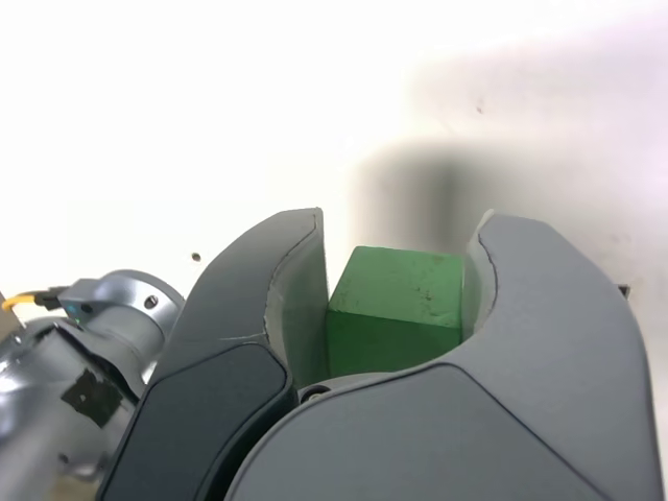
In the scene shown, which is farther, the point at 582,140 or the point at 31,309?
the point at 31,309

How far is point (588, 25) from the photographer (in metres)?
0.21

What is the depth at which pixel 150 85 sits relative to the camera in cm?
27.2

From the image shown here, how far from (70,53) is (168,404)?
298 millimetres

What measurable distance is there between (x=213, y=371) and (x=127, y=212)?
304 mm

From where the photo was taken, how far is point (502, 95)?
0.24m

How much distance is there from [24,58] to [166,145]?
10.9 cm

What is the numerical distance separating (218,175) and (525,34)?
0.21 metres

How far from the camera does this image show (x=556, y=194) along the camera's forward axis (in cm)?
26.1

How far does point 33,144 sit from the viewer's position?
0.31 meters

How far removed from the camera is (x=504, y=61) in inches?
8.98

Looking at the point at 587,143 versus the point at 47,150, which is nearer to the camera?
the point at 587,143

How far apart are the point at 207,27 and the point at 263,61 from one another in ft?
0.13

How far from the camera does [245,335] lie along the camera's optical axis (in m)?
0.08

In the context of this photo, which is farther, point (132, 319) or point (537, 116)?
point (132, 319)

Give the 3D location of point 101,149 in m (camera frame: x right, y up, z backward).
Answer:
(-0.173, 0.077, -0.305)

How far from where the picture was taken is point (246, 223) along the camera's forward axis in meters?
0.32

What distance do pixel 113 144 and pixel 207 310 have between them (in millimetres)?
274

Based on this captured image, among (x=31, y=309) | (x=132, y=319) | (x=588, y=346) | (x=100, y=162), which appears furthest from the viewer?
(x=31, y=309)

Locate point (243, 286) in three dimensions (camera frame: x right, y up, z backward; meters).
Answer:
(-0.019, -0.008, -0.087)

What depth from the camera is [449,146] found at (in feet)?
0.85

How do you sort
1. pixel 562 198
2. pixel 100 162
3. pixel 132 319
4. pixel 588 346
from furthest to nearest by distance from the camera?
1. pixel 132 319
2. pixel 100 162
3. pixel 562 198
4. pixel 588 346

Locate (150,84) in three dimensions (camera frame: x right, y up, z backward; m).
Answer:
(-0.121, 0.112, -0.272)
